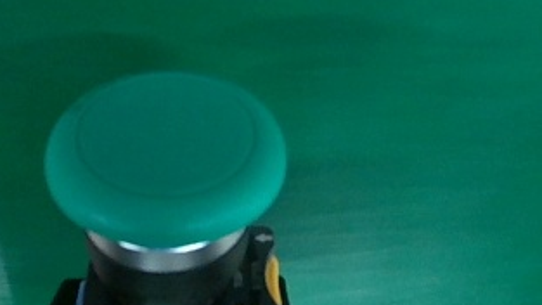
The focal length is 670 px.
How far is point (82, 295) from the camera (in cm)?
13.3
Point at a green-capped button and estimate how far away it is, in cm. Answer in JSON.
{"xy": [168, 158], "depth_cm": 11.0}
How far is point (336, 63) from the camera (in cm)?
16.2
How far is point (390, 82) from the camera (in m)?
0.165
